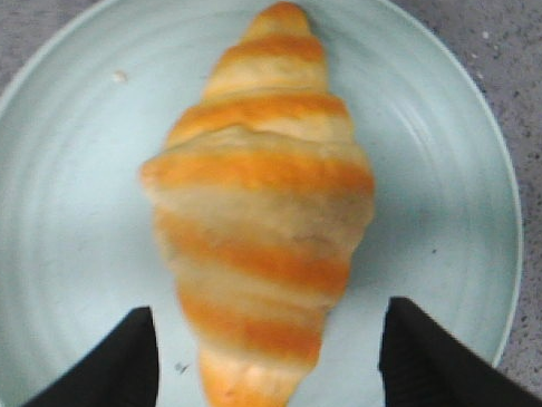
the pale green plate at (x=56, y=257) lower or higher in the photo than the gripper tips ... higher
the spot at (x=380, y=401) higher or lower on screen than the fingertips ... lower
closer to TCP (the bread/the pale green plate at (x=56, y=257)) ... the bread
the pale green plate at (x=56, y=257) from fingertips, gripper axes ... left 8.1 cm; down 2.3 cm; forward 8.7 cm
